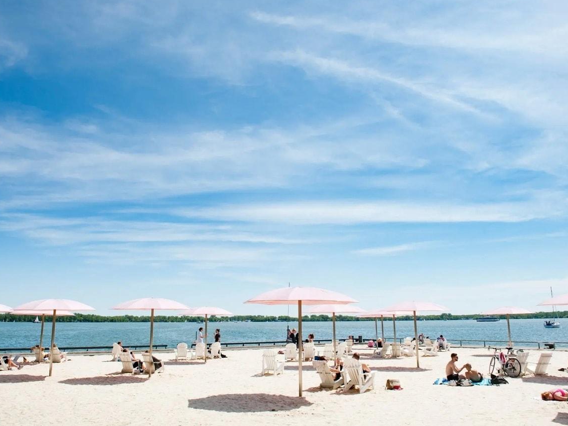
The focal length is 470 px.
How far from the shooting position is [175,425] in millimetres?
8072

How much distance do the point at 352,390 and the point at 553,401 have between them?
433cm

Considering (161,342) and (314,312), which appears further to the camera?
(161,342)

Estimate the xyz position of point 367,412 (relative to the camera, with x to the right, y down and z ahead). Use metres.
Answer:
(1.64, 3.93, 9.34)

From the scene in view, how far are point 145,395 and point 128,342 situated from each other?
67029mm

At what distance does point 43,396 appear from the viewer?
35.0 ft

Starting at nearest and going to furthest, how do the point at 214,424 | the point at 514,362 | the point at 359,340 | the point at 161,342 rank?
the point at 214,424
the point at 514,362
the point at 359,340
the point at 161,342

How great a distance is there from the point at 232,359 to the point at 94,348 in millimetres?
7674

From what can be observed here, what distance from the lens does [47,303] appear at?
14272 mm

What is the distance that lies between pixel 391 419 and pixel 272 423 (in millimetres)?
2242

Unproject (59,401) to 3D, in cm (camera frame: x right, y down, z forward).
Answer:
(-493, 414, 1014)

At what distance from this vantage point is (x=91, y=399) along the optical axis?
1040 cm

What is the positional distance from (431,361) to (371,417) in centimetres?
1215

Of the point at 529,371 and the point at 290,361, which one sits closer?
the point at 529,371

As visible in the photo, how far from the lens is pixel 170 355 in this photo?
23.0m

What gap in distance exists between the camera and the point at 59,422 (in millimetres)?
8140

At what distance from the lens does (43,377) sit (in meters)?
14.0

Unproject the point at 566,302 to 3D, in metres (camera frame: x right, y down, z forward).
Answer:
(8.12, 2.58, 14.00)

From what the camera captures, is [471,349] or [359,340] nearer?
[471,349]

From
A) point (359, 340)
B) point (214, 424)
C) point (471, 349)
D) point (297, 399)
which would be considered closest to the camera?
point (214, 424)

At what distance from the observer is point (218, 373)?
1613 cm

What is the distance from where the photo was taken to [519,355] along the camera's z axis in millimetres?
14804

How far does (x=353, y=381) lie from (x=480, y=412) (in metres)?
3.17
